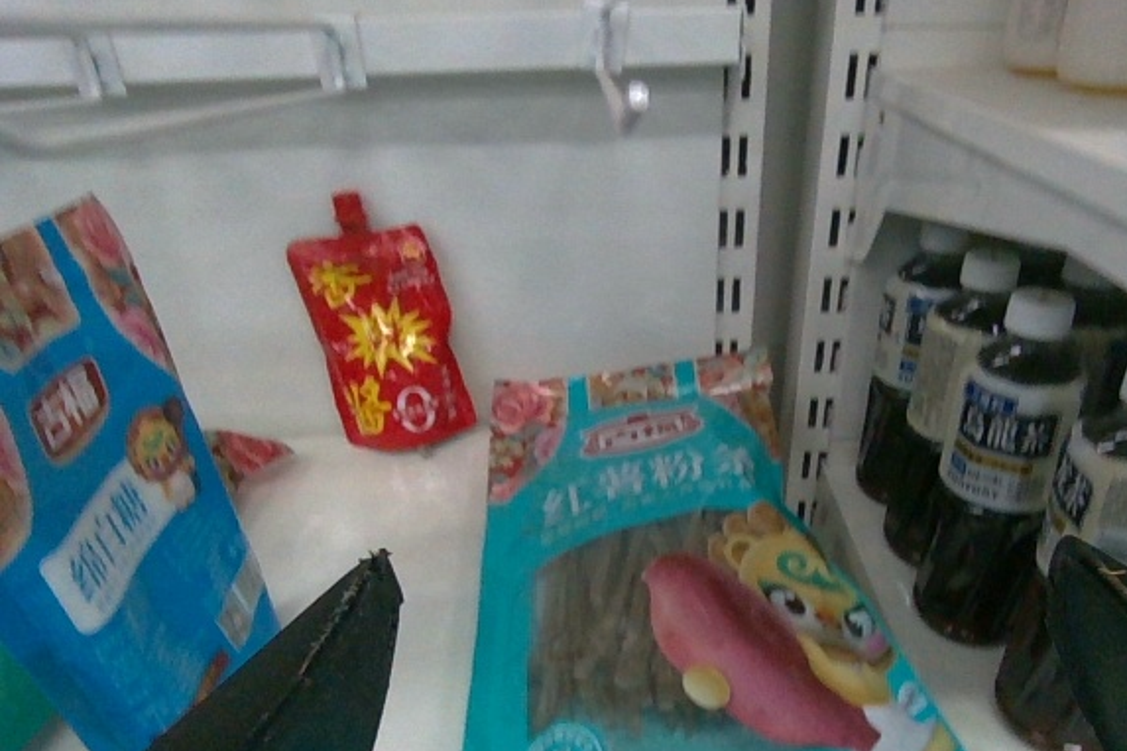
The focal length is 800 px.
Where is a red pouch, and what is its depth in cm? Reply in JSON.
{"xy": [384, 325], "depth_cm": 52.8}
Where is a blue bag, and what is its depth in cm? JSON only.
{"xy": [107, 514], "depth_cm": 28.6}
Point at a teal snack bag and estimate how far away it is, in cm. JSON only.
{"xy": [691, 651], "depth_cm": 33.7}
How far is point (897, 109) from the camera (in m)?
0.45
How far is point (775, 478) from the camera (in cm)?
47.1
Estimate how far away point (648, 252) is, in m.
0.54
